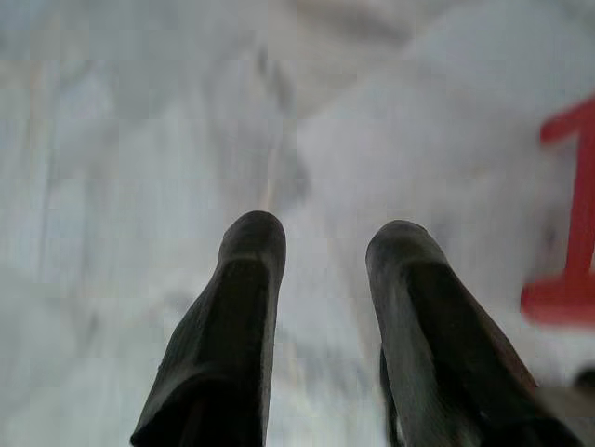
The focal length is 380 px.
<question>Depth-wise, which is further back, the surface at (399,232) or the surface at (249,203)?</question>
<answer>The surface at (249,203).</answer>
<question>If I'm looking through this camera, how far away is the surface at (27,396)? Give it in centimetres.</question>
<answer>74.2 centimetres.</answer>
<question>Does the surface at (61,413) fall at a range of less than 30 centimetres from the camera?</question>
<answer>No.</answer>
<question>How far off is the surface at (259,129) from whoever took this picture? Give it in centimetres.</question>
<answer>71.4 centimetres.</answer>
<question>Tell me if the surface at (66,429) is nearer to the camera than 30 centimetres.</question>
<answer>No.</answer>
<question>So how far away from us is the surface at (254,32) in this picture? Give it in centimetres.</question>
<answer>77.7 centimetres.</answer>
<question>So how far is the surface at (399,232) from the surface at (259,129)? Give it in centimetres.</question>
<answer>65.5 centimetres.</answer>
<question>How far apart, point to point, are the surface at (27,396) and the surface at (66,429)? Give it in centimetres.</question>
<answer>11.3 centimetres.</answer>
